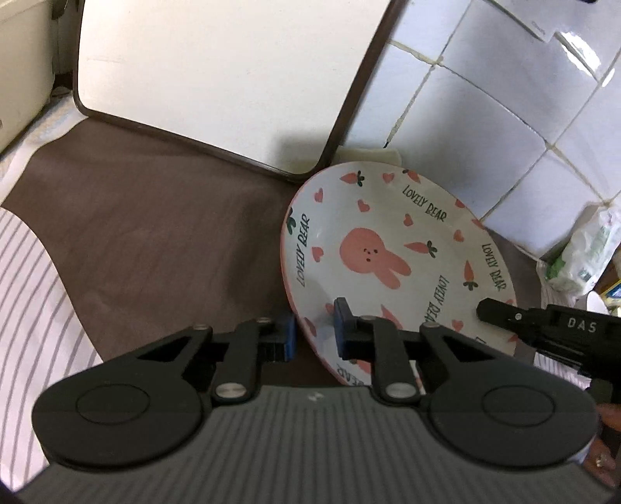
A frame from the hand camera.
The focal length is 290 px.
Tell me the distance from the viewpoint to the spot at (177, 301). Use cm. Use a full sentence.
Relative to the camera, the spot at (177, 301) sits at a depth of 14.5 cm.
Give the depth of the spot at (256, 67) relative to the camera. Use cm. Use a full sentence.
The spot at (256, 67) is at a depth of 17.3 cm.
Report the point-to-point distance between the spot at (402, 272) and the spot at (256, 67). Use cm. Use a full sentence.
The spot at (256, 67) lies at a distance from the spot at (402, 272) of about 18.1 cm.
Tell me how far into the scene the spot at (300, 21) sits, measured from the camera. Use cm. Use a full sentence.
The spot at (300, 21) lies at roughly 14.7 cm from the camera.
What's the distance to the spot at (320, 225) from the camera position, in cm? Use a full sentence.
From the look of it, the spot at (320, 225) is 19.1 cm from the camera.
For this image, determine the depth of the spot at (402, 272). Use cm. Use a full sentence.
Relative to the camera, the spot at (402, 272) sits at a depth of 20.0 cm.
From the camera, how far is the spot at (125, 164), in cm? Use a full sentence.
From the look of it, the spot at (125, 164) is 18.1 cm from the camera.
